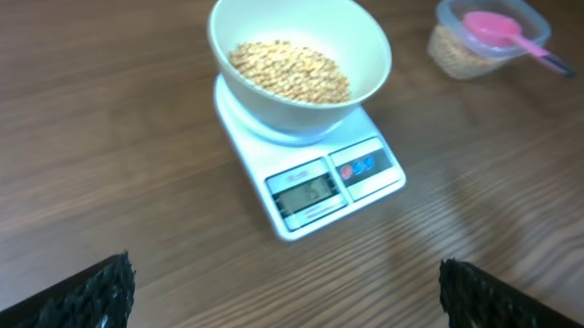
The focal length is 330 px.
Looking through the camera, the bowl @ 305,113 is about 26.9 centimetres away.
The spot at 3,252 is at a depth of 25.9 centimetres.
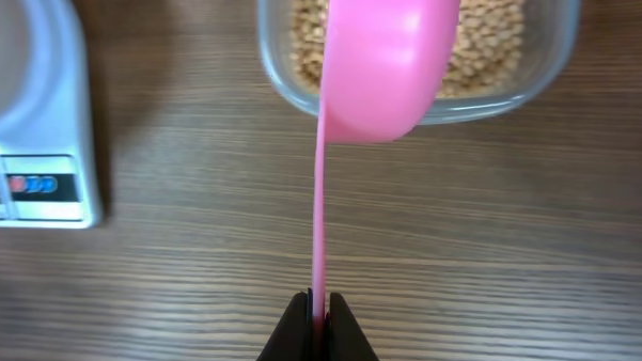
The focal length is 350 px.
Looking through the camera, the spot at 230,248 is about 28.1 centimetres away.
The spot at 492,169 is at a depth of 25.1 centimetres.
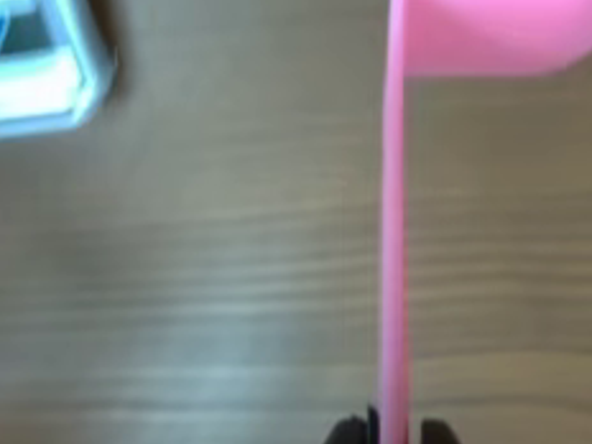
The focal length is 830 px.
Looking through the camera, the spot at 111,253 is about 36.4 centimetres away.
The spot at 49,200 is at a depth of 36.4 centimetres.
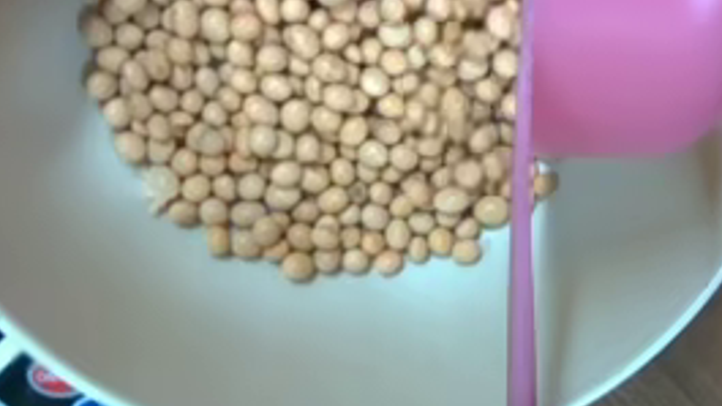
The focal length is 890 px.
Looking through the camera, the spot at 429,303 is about 21.4 centimetres away.
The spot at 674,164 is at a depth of 19.4 centimetres.
